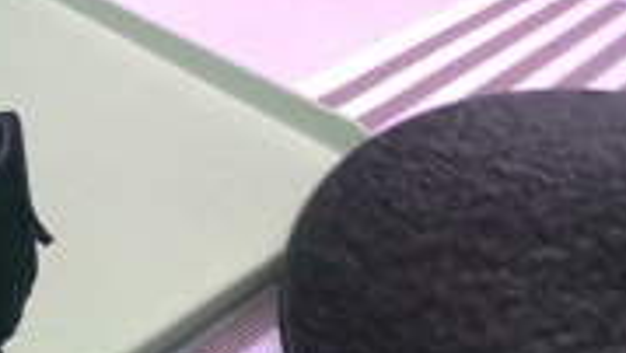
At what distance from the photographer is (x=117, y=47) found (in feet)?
1.19

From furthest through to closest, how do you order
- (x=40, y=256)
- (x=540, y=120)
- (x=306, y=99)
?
(x=306, y=99) → (x=540, y=120) → (x=40, y=256)

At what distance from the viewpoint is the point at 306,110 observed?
301 mm

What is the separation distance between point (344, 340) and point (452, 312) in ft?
0.12

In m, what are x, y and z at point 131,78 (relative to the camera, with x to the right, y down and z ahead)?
(-0.082, -0.044, 0.337)

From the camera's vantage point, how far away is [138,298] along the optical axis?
230mm

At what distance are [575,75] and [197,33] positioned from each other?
7.25 inches

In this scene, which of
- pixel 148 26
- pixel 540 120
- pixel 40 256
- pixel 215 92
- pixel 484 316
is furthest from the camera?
pixel 148 26

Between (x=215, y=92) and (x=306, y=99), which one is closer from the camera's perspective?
(x=306, y=99)

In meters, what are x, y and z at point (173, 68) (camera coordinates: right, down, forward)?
(-0.064, -0.050, 0.345)

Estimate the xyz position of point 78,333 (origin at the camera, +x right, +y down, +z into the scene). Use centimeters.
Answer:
(-6.6, 4.4, 21.8)

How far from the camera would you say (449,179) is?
255mm

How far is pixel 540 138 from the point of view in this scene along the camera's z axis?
273mm

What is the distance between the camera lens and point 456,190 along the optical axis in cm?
25.2

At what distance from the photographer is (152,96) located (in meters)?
0.33

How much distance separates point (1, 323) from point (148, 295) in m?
0.15

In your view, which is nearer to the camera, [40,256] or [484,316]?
[484,316]

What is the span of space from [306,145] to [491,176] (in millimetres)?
73

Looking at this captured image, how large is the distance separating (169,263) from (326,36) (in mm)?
175

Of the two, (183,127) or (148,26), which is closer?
(183,127)

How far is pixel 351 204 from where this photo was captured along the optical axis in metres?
0.24

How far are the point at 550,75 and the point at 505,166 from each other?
0.10m

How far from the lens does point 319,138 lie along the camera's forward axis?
29.6cm
